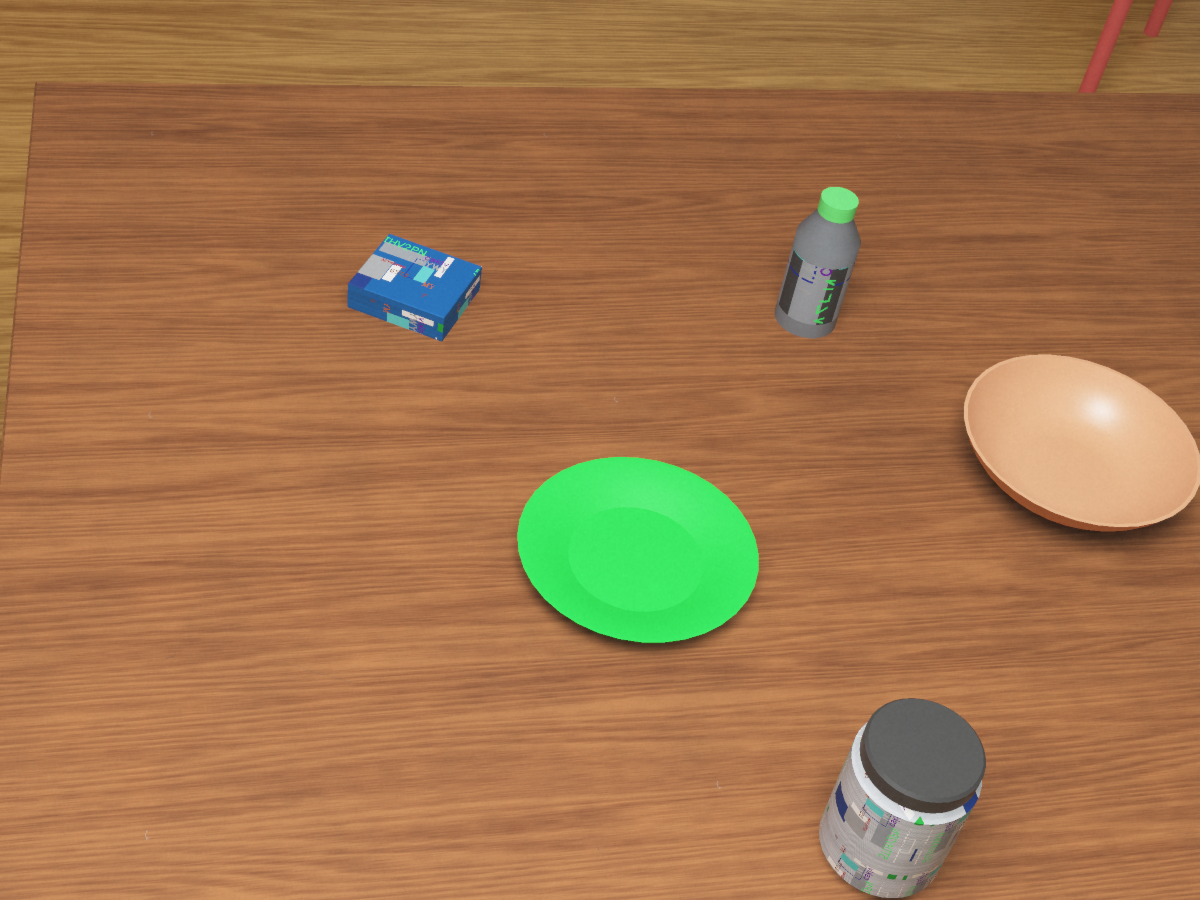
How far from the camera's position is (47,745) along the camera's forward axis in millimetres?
992

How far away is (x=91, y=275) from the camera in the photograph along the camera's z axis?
50.84 inches

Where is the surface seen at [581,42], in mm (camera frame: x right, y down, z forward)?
(-31, -692, 2770)

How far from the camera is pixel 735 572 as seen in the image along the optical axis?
1.145 metres

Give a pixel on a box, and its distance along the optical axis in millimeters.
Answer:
(414, 287), 1293 millimeters

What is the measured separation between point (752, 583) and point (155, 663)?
0.403 meters

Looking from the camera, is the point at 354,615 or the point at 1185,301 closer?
the point at 354,615

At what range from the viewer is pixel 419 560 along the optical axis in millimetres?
1132

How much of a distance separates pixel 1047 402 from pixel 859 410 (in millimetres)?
154

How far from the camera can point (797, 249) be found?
4.293ft

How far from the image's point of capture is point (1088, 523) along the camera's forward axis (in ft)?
3.879

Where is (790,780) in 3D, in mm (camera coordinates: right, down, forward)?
(122, 212, 1046)

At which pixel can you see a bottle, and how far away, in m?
(820,266), 1.300 m

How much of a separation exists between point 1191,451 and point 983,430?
158 millimetres

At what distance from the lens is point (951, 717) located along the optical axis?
96.0 cm

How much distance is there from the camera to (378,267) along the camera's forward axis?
1.304m

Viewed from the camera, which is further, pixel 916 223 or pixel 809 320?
pixel 916 223

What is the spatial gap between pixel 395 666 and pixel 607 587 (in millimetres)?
160

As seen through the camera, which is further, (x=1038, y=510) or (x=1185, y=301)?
(x=1185, y=301)
